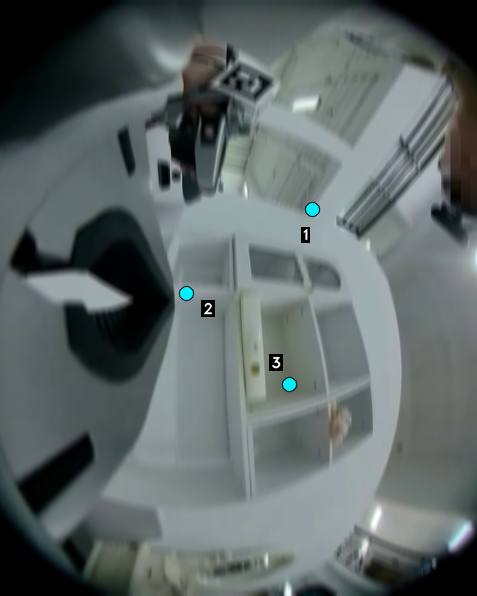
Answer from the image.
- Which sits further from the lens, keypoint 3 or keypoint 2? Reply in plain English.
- Keypoint 3, it's more distant.
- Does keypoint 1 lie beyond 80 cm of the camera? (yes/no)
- Yes.
